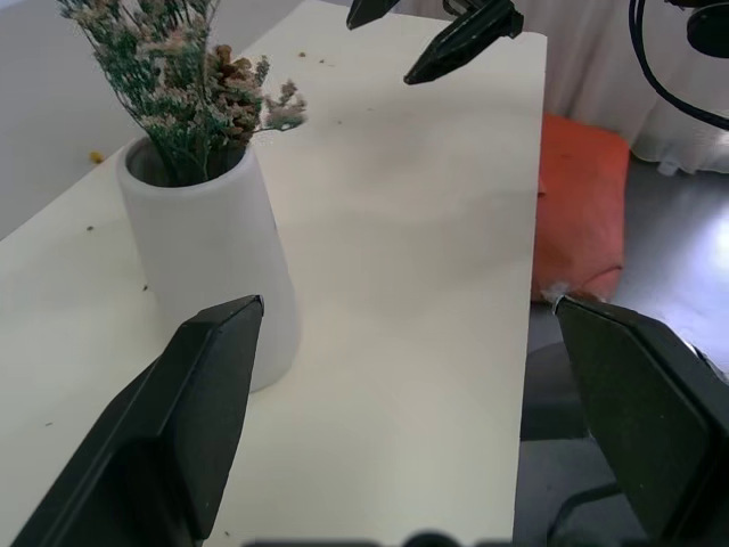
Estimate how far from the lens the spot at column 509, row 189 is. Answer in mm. ~390 mm
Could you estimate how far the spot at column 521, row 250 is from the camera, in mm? ~343 mm
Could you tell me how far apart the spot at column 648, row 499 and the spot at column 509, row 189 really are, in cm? ~34.8 cm
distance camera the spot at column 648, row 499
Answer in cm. ~7.1 cm
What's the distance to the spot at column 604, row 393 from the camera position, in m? ~0.084 m
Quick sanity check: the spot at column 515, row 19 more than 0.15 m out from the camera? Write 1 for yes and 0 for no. 1
